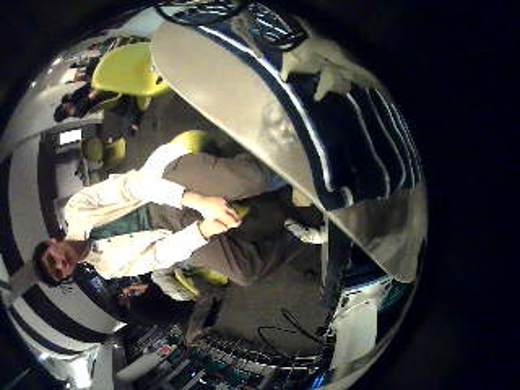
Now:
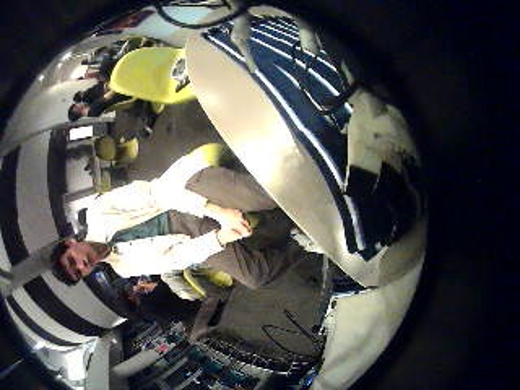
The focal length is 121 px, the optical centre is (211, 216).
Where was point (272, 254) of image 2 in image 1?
[264, 247]
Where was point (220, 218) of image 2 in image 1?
[201, 208]
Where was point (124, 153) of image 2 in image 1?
[111, 153]
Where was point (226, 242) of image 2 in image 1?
[211, 235]
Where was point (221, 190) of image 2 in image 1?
[201, 177]
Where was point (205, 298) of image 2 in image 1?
[199, 298]
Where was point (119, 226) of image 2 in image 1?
[96, 223]
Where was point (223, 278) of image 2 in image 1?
[217, 277]
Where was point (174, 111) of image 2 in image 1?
[159, 106]
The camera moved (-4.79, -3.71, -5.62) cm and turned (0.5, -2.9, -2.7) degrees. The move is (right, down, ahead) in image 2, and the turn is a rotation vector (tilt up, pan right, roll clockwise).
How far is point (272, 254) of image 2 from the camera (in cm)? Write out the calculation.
Same point in image 1: (264, 247)
Lens distortion: small
With the camera's turn undone = (264, 247) rotated by (-0.5, 2.9, 2.7) degrees = (270, 252)
Shift in x = 270 - 272 = -2 px, too small to triangulate
Depth by eye: about 52.8 cm
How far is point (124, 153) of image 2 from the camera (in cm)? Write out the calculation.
Same point in image 1: (111, 153)
Lens distortion: too large to triangulate
Depth by eye: about 185.5 cm
